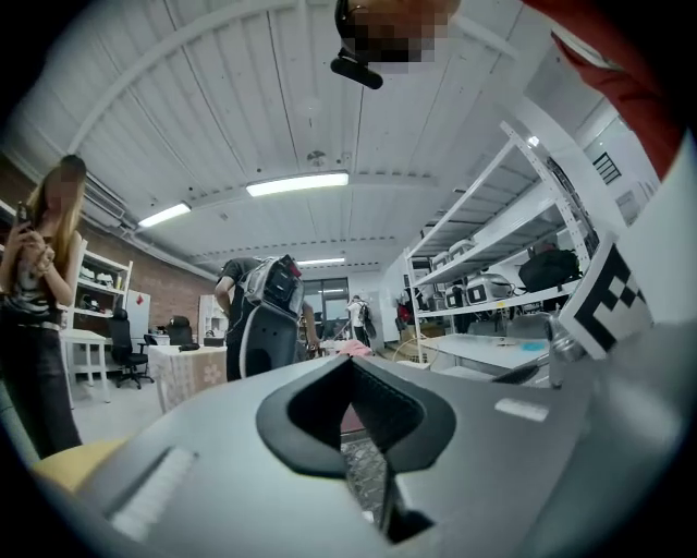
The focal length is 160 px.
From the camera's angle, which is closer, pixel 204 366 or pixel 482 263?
pixel 204 366

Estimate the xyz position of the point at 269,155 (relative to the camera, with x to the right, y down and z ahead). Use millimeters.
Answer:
(-870, -1378, 1519)

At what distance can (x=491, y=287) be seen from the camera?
41.91 inches

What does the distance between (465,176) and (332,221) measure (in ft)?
7.803

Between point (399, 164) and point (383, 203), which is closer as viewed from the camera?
point (399, 164)

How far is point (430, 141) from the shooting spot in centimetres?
144.5

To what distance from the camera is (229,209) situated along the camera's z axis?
2242 mm

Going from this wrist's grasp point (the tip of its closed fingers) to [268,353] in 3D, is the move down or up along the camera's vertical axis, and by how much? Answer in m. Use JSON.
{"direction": "down", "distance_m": 0.383}

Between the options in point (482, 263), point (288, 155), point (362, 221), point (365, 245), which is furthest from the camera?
point (365, 245)

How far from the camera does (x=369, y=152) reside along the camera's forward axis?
1.636m

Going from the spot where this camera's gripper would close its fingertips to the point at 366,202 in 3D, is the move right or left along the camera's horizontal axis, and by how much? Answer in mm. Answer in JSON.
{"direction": "right", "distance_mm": 337}

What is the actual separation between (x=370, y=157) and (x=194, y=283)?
5.208 metres

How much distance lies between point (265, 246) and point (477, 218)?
403.3 cm

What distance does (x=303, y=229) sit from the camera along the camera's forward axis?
10.378 ft

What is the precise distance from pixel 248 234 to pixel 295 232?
1.007 m

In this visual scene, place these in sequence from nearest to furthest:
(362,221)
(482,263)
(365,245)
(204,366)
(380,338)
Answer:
1. (204,366)
2. (482,263)
3. (362,221)
4. (365,245)
5. (380,338)

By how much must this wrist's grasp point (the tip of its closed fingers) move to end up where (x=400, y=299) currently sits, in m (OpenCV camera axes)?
(1.721, 0.703, 4.852)

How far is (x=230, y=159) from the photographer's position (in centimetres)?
143.0

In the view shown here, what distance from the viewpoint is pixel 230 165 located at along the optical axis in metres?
1.500

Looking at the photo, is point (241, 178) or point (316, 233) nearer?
point (241, 178)

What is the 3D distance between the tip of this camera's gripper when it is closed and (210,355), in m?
1.694

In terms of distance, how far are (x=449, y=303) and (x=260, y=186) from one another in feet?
8.012

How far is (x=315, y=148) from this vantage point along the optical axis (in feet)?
5.064

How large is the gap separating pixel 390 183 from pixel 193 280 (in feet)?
17.432

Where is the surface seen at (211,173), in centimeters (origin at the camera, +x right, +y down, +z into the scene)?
(-171.1, -130.2, 153.0)

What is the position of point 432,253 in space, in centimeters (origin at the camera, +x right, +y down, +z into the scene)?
(122.8, -30.8, 211.6)

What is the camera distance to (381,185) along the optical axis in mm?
1981
